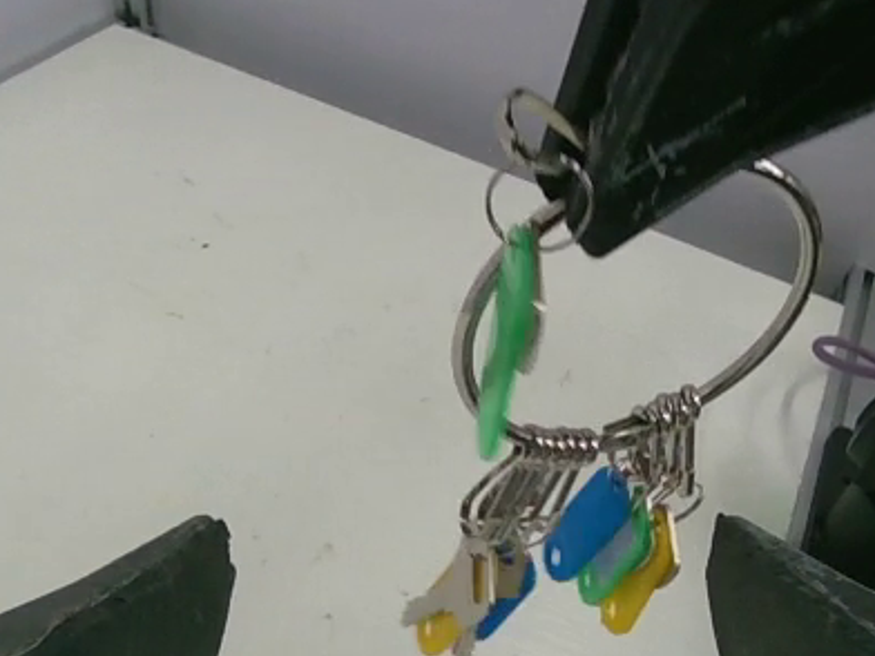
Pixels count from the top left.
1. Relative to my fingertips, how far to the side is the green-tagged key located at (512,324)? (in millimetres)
right by 7
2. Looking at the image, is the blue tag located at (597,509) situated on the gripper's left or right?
right
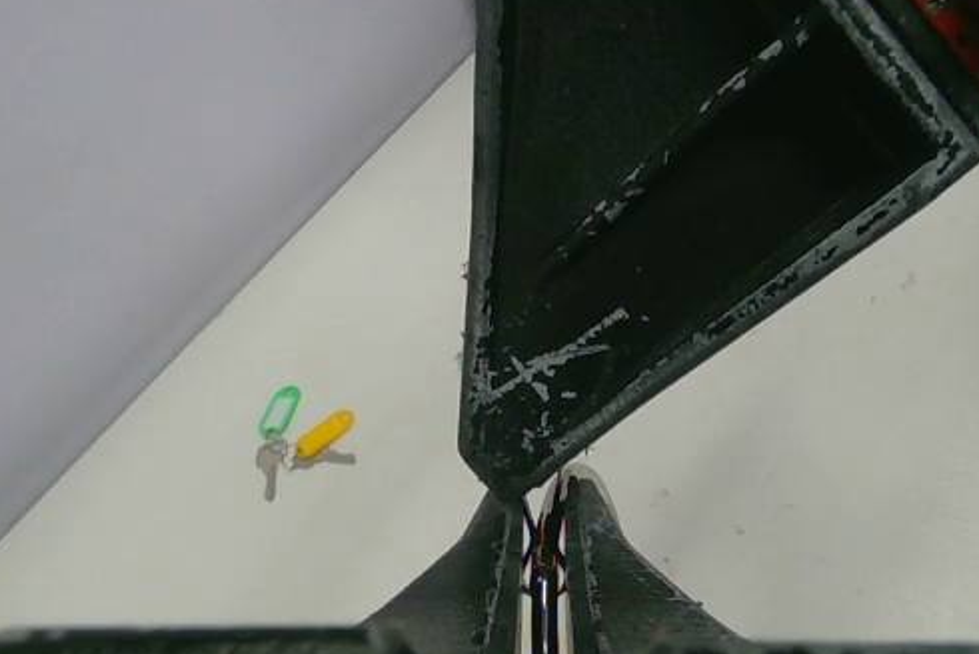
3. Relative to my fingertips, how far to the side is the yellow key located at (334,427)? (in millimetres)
left by 163
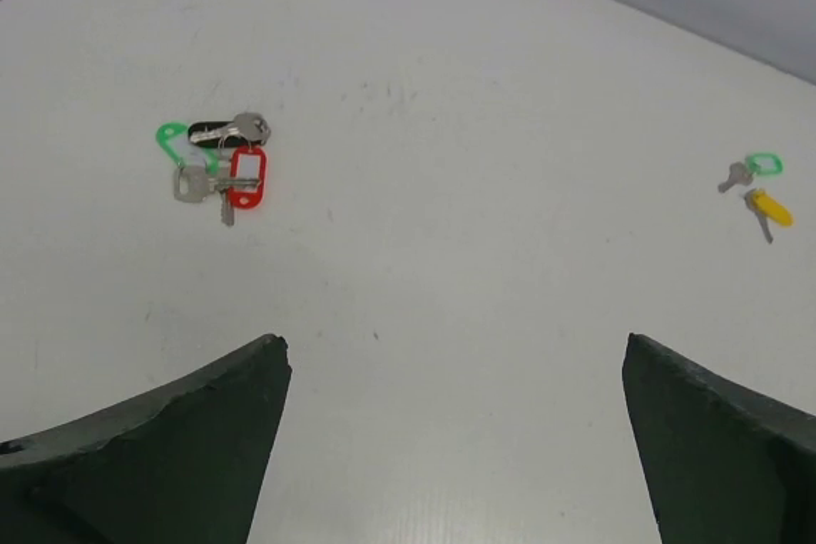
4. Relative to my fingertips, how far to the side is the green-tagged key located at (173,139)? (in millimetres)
left by 190
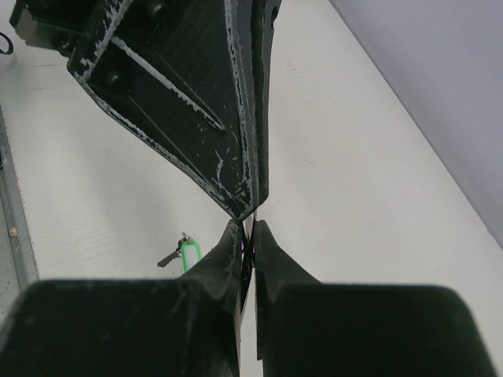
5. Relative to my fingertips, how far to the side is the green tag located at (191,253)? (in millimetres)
left by 74
